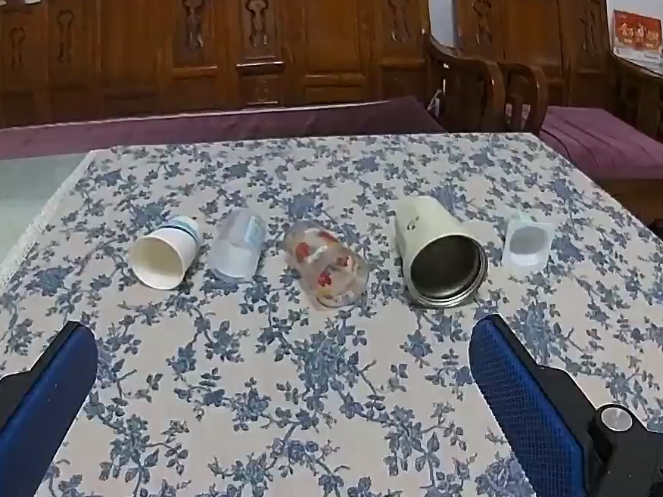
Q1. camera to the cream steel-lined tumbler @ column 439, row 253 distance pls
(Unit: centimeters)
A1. Approximately 47.6 centimeters

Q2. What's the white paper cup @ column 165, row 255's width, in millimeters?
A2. Approximately 67 millimeters

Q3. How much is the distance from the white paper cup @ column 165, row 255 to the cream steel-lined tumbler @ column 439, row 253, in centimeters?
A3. Approximately 30.3 centimeters

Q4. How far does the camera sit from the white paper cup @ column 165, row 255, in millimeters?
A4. Approximately 514 millimeters

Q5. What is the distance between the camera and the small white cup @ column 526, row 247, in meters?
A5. Approximately 0.524 meters

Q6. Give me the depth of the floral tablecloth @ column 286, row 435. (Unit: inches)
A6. Approximately 13.6 inches

